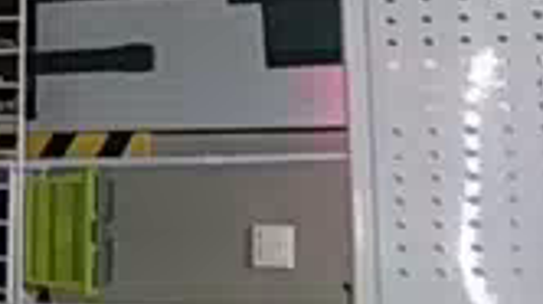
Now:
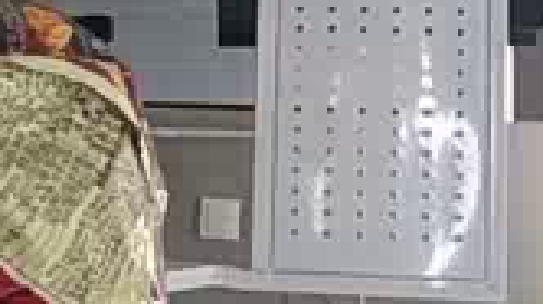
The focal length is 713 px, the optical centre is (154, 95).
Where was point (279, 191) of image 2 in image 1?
[382, 226]
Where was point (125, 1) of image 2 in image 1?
[165, 28]
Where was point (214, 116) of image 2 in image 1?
[264, 140]
